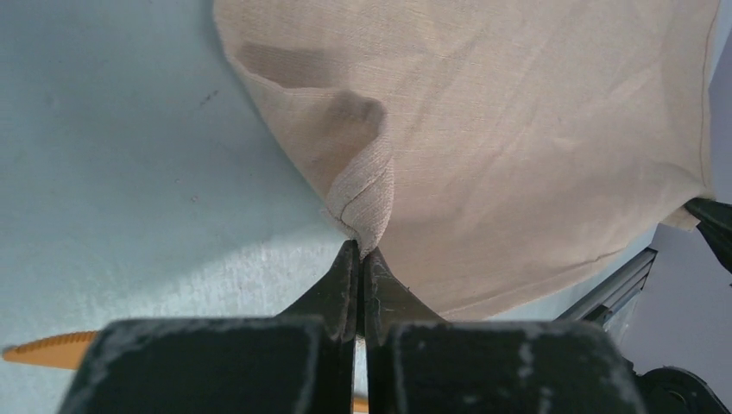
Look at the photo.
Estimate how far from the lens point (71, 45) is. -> 94 mm
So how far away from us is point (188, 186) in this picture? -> 124 mm
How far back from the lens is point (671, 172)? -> 385 mm
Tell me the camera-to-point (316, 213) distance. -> 161 mm
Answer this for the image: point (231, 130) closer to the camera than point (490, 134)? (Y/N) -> Y
